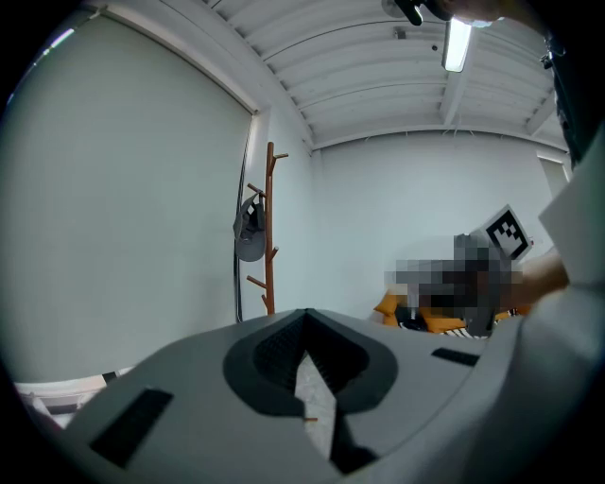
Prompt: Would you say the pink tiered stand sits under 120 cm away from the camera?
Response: no pink tiered stand visible

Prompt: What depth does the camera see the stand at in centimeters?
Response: 57 cm

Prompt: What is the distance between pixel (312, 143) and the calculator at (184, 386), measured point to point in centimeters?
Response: no calculator in view

